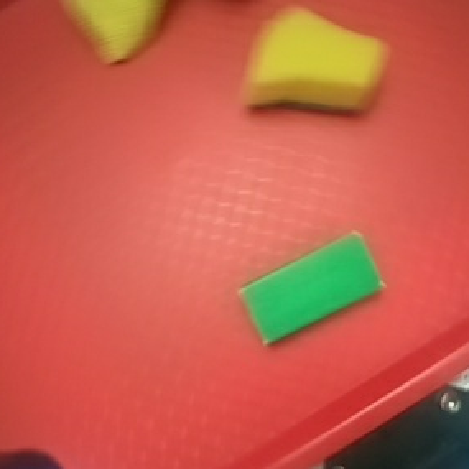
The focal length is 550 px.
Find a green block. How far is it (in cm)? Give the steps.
Pixel: (338, 275)
Endpoints: (251, 317), (371, 259)
Apparent size = sqrt((371 - 251)^2 + (317 - 259)^2) = 133 px
True size ≈ 6.2 cm
Distance = focal length * true size / apparent size = 550 * 6.2 / 133 = 25.6 cm
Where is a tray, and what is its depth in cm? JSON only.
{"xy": [33, 222], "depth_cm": 27.0}
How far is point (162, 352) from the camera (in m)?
0.264
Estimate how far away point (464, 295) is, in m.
0.262
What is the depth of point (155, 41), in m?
0.276
